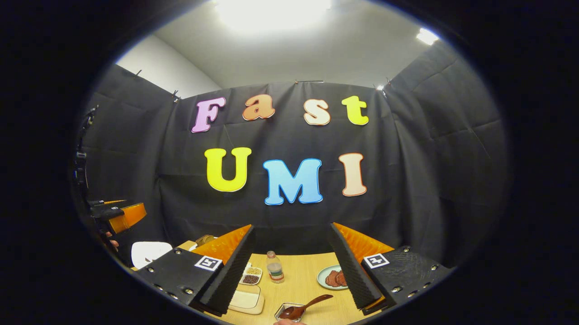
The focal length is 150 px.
Say the depth of pixel (382, 98).
A: 904 mm
B: 1414 mm
A: 904 mm

Verify: pixel (350, 212) has smaller depth from the camera than pixel (318, 265).
A: No
B: Yes
A: No

Say the depth of pixel (221, 194).
A: 8491 mm
B: 3915 mm
C: 1805 mm
D: 832 mm
D: 832 mm

Estimate the camera's range to pixel (290, 147).
A: 1890 mm
B: 403 mm
C: 186 mm
D: 872 mm
D: 872 mm

I want to know how far pixel (256, 223) is from the camera.
A: 795 mm
B: 376 mm
A: 795 mm

I want to know how far pixel (185, 247) is from the camera.
A: 590 mm
B: 337 mm
A: 590 mm

how far between pixel (290, 147) and pixel (256, 223)
A: 1105 mm
B: 567 mm
B: 567 mm

